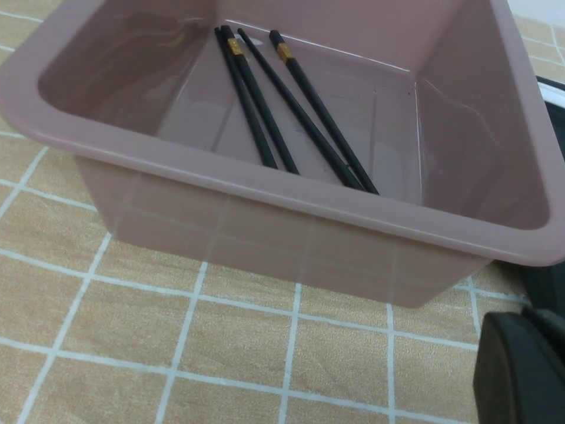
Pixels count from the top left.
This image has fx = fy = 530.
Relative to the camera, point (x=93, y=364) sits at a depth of 0.221 m.
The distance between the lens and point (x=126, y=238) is 0.259 m.
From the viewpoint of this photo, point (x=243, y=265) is 0.262 m away.
